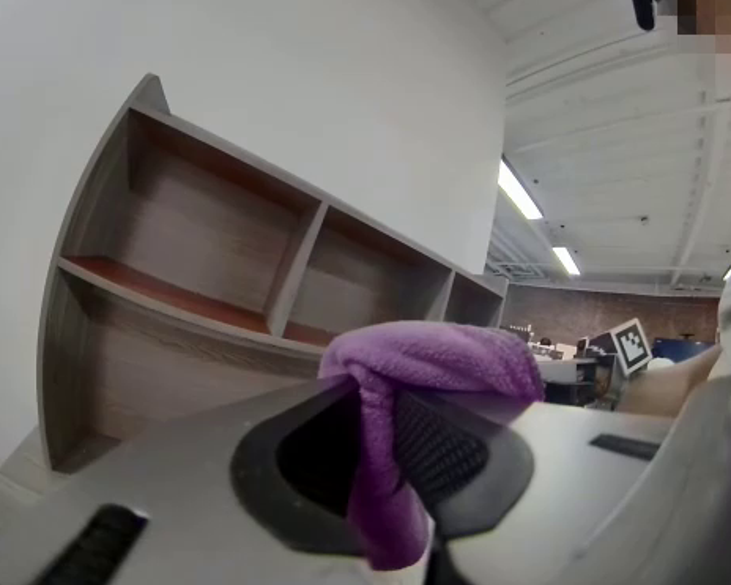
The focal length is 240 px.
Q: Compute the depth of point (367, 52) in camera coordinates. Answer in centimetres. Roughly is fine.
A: about 45 cm
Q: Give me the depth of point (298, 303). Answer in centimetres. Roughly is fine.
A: about 46 cm
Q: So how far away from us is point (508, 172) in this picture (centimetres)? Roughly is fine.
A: about 157 cm
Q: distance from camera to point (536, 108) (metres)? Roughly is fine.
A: about 1.21 m
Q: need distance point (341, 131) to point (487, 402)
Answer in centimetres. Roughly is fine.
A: about 56 cm
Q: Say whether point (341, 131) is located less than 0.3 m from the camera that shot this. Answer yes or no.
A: no
